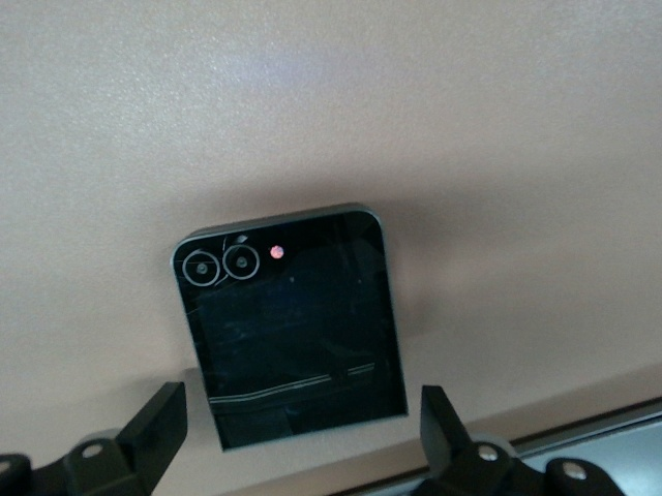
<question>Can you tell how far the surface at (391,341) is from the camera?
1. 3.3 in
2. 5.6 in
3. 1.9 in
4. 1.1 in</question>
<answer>2</answer>
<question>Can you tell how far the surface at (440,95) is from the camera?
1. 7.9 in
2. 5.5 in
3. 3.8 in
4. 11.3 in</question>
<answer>2</answer>
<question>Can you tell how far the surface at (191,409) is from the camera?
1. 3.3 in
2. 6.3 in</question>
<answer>2</answer>
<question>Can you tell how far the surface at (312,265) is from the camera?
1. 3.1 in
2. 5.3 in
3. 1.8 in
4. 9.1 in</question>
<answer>2</answer>
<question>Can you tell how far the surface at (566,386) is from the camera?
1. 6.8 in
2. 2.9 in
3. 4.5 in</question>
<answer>1</answer>
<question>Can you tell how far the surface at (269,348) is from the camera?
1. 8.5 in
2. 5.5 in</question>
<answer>2</answer>
